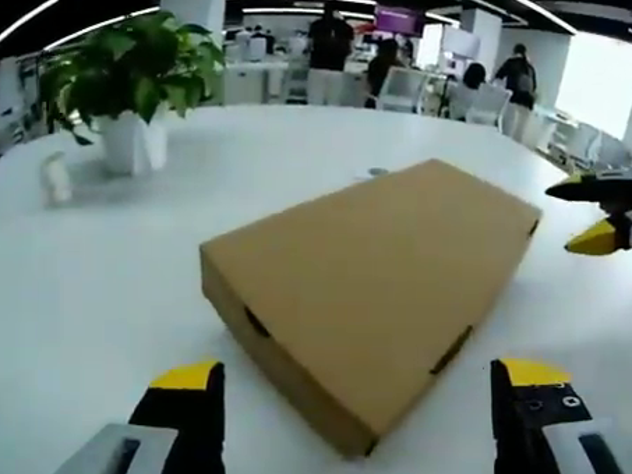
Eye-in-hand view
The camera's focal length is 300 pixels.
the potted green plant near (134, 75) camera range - 35.2cm.
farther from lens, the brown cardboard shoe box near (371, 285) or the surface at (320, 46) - The surface at (320, 46).
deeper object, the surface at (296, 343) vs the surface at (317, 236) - The surface at (317, 236).
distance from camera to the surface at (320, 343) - 13.2cm.
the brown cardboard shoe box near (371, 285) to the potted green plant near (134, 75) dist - 47.0cm.
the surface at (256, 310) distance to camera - 14.6cm.
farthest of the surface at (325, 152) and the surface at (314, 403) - The surface at (325, 152).
